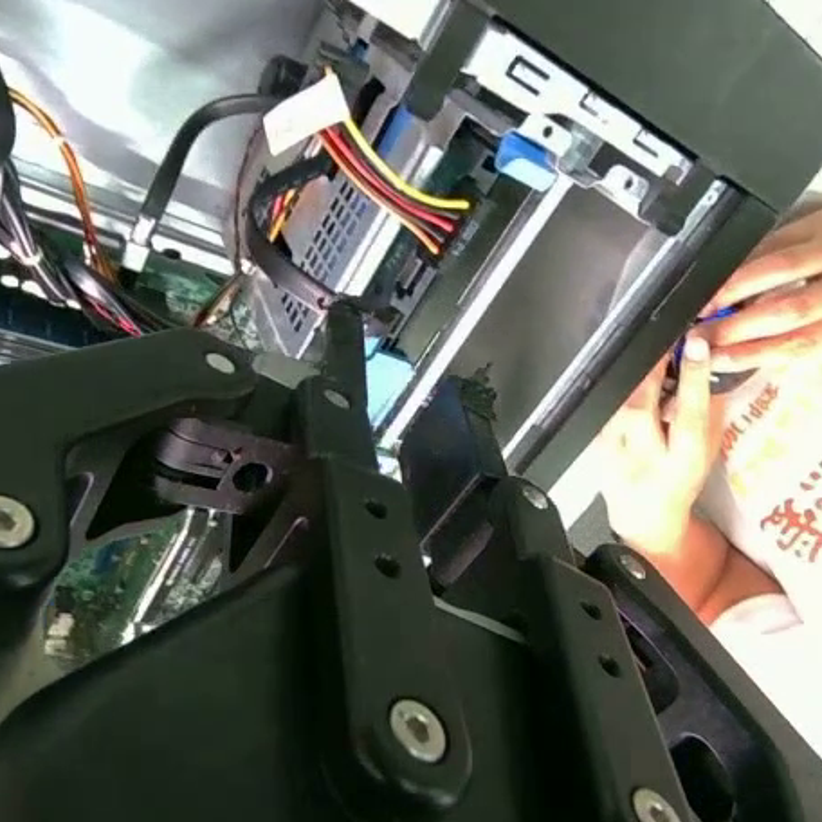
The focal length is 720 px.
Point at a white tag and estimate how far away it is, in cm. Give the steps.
Location: (319, 107)
Edge pixels: (265, 133), (343, 94)
Span in pixels = sqrt((343 - 265)**2 + (133 - 94)**2) = 87 px
Real span ~ 2.4 cm
Depth = focal length * real span / span in pixels = 720 * 2.4 / 87 = 19.9 cm
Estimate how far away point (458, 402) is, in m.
0.147
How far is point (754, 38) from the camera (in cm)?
17.7
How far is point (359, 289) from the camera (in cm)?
22.3
